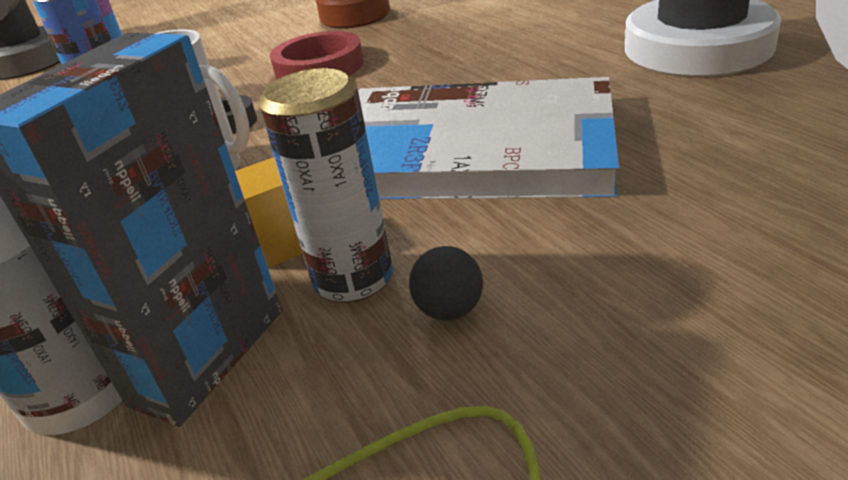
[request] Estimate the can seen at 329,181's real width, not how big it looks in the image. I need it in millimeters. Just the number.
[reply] 51
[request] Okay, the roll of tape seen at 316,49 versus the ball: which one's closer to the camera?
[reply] ball
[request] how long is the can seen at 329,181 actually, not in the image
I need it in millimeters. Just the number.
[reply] 137
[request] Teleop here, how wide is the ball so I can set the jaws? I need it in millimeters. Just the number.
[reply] 41
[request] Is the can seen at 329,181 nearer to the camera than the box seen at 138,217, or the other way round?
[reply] box
